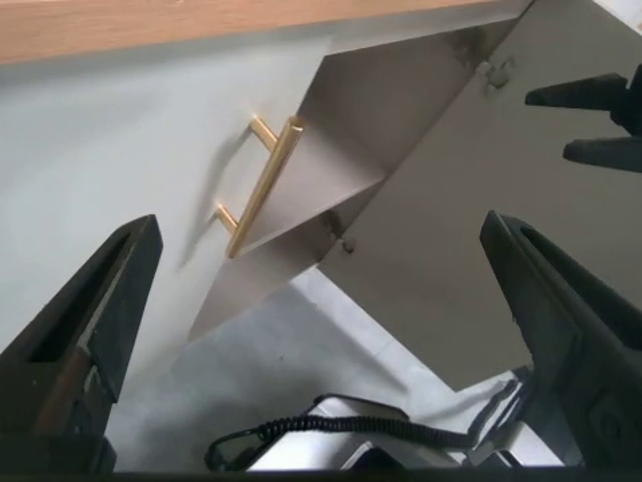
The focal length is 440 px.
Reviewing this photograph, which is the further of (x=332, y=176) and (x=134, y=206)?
(x=332, y=176)

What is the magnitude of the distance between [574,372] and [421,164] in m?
0.636

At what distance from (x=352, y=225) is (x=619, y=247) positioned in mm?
422

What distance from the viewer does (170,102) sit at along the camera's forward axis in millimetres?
197

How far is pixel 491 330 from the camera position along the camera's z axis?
787 mm

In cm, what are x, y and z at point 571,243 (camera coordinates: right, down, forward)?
(35.9, 0.3, 63.7)

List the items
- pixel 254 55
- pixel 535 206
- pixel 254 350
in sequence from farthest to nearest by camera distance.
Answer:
pixel 254 350, pixel 535 206, pixel 254 55

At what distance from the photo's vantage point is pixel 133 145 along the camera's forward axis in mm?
199

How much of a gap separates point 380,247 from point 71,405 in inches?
30.45

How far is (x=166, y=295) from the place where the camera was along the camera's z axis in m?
0.418

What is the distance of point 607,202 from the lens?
1.912ft

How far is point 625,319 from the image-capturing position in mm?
91

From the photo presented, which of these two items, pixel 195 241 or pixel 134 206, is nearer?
pixel 134 206

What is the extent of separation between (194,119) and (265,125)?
0.229 feet

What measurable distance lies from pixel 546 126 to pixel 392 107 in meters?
0.224

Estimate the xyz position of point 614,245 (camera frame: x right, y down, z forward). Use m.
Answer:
(0.397, 0.006, 0.604)

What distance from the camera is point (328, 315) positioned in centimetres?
104.2

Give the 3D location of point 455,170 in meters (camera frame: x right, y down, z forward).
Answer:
(0.205, -0.107, 0.674)

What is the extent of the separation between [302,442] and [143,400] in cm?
33.2

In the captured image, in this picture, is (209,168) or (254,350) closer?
(209,168)

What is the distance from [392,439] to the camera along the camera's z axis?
67.3 cm

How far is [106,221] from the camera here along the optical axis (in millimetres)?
228

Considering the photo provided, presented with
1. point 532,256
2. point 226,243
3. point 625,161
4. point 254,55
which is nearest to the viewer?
point 532,256
